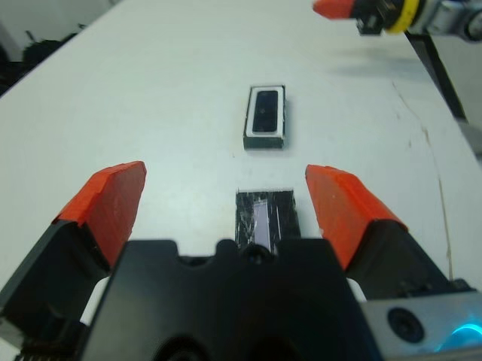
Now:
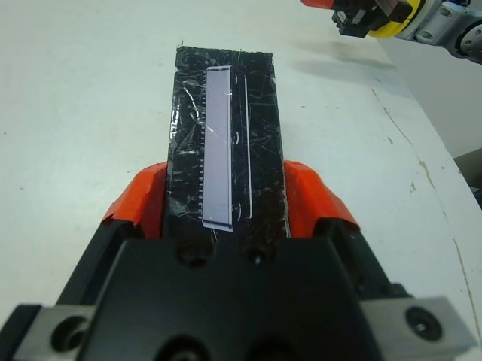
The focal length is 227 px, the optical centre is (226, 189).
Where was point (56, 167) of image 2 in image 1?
[181, 142]
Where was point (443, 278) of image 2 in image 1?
[417, 200]
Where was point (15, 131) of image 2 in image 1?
[161, 128]
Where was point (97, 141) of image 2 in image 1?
[199, 130]
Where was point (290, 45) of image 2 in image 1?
[326, 56]
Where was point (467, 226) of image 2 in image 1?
[454, 171]
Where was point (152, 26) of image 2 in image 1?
[227, 62]
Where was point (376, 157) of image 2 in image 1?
[381, 128]
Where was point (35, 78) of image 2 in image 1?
[167, 101]
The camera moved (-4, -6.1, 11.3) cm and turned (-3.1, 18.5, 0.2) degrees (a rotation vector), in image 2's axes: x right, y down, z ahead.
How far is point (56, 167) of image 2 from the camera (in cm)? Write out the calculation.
Match in image 1: (181, 142)
Lens distortion: small
With the camera's turn undone = (181, 142) rotated by (3.1, -18.5, -0.2) degrees = (95, 122)
Shift in y = 122 − 167 = -45 px
Pixels from centre = 122 − 189 = -67 px
Depth = (focal length × move down − pixels from centre × move ahead) / shift = (227 × (-6.1) − (-67) × 11.3) / (-45) = (-1384.7 − (-757.1)) / (-45) = -627.6 / (-45) = 13.9 cm
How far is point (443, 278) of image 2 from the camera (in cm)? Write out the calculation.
Match in image 1: (417, 200)
Lens distortion: too large to triangulate
Depth by eye ≈ 14.6 cm
